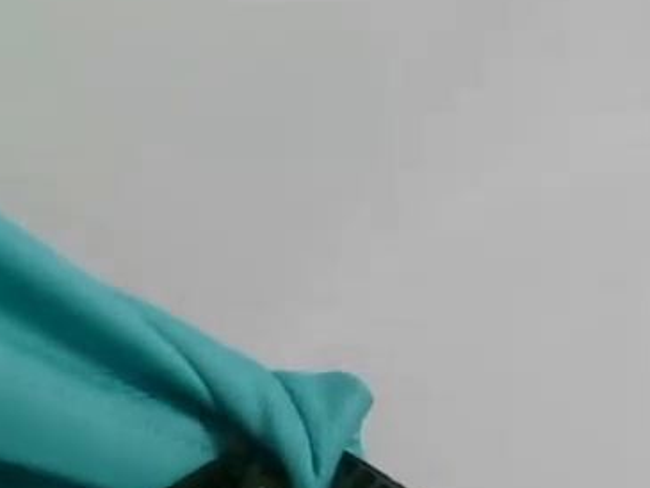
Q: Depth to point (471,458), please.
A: Approximately 33.5 centimetres.
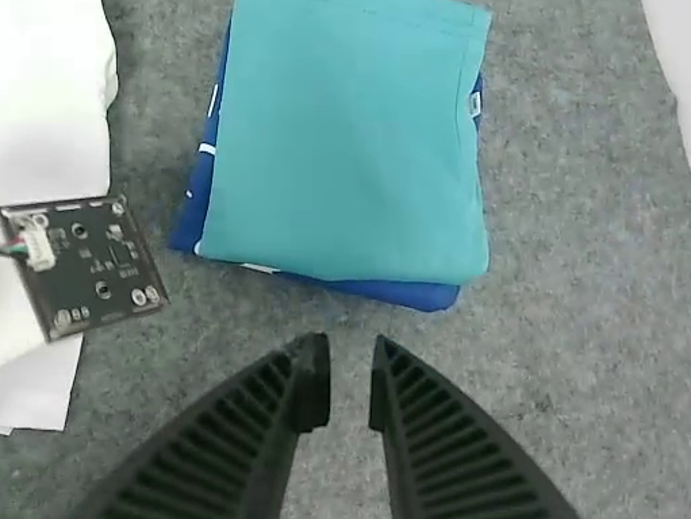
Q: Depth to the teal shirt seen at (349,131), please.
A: Approximately 31.2 centimetres.
